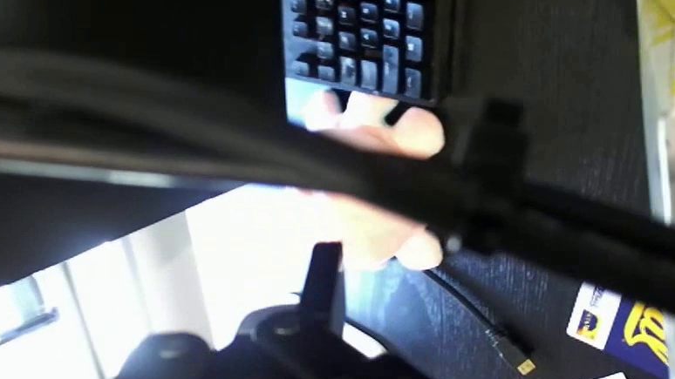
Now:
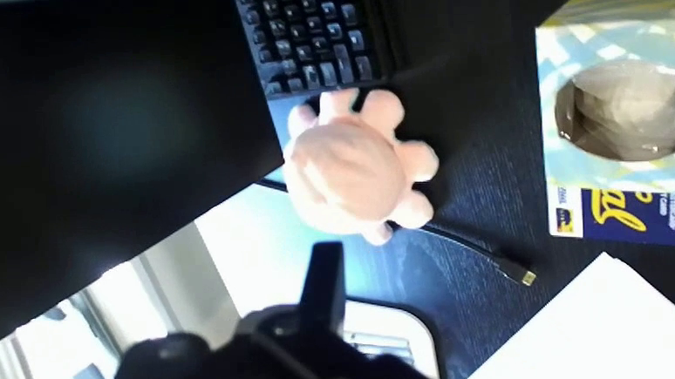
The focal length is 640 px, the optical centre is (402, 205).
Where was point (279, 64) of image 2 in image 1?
[313, 43]
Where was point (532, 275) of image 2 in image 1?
[531, 365]
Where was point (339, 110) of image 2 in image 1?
[369, 117]
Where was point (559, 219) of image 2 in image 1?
[582, 322]
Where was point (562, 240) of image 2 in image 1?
[577, 343]
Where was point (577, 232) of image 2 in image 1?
[599, 342]
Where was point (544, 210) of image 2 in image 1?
[569, 306]
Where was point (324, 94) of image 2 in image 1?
[357, 93]
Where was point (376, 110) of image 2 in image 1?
[411, 133]
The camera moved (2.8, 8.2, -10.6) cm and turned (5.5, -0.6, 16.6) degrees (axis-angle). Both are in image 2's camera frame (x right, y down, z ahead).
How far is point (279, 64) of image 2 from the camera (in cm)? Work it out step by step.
Match in image 1: (313, 43)
Lens distortion: small
Corrected for the turn = (313, 43) rotated by (-5.5, 0.6, -16.6) degrees = (288, 137)
Disparity in y = 137 − 64 = 73 px
Pixels from centre = 137 − 205 = -68 px
Depth = (focal length × move down − pixels from centre × move ahead) ÷ disparity = (640 × 8.2 − (-68) × (-10.6)) ÷ 73 = (5248 − 720.8) ÷ 73 = 4527.2 ÷ 73 = 62.0 cm
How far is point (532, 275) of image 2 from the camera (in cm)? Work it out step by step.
Match in image 1: (531, 365)
Lens distortion: small
Corrected for the turn = (531, 365) rotated by (-5.5, 0.6, -16.6) degrees = (592, 385)
Disparity in y = 385 − 275 = 110 px
Pixels from centre = 385 − 205 = 180 px
Depth = (focal length × move down − pixels from centre × move ahead) ÷ disparity = (640 × 8.2 − 180 × (-10.6)) ÷ 110 = (5248 − (-1908)) ÷ 110 = 7156 ÷ 110 = 65.1 cm
